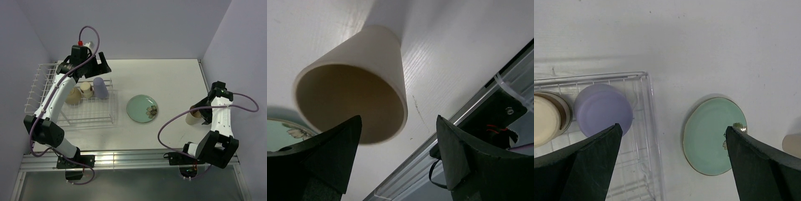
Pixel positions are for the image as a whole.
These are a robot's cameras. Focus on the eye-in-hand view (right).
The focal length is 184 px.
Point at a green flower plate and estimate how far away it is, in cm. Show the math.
Pixel: (713, 136)
Edge pixels: (698, 171), (726, 98)
Apparent size = √((726 - 698)² + (171 - 98)²) = 78 px
Physical size ≈ 19.7 cm
Distance = focal length · physical size / apparent size = 184 · 19.7 / 78 = 46.5 cm
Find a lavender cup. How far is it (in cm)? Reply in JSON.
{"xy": [604, 108], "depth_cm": 20.8}
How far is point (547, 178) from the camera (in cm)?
6.9
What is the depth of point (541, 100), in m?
0.219
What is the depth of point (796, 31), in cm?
61.0
